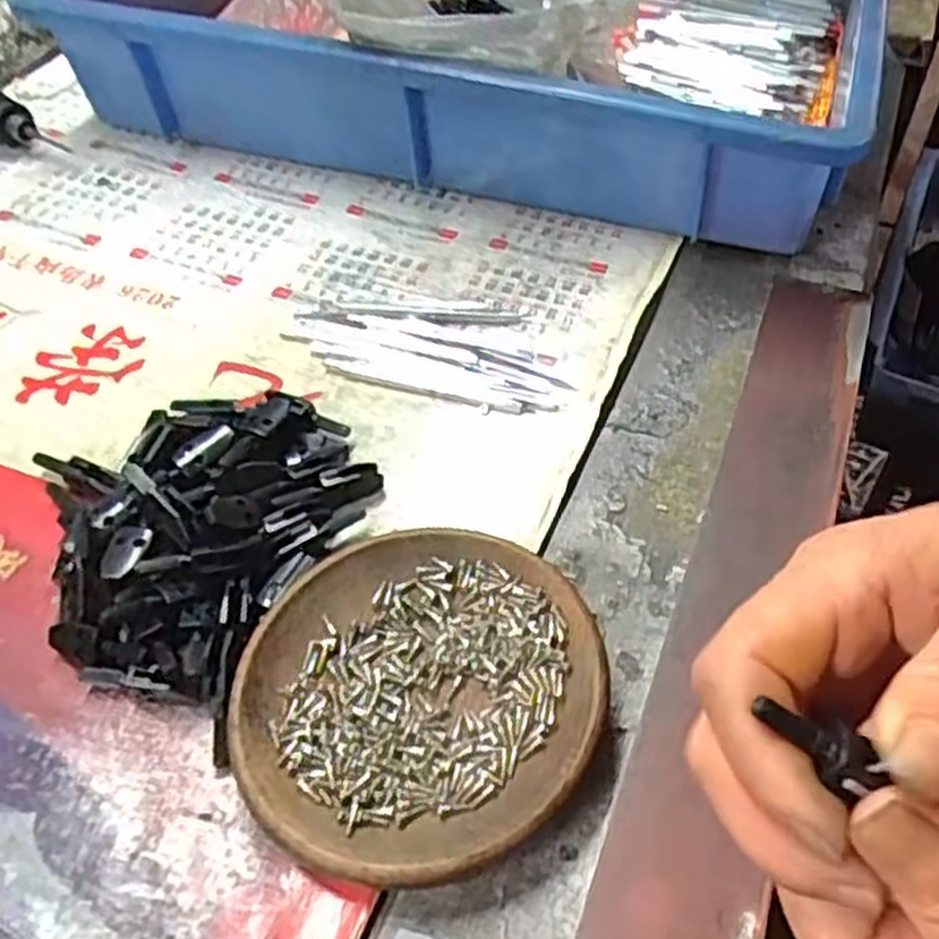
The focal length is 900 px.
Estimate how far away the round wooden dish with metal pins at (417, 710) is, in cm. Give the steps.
Endpoints: (228, 708), (609, 708)
True size ~ 12.3 cm
Size in pixels = 609 - 228 = 381 px
Depth = focal length * true size / size in pixels = 900 * 12.3 / 381 = 29.1 cm
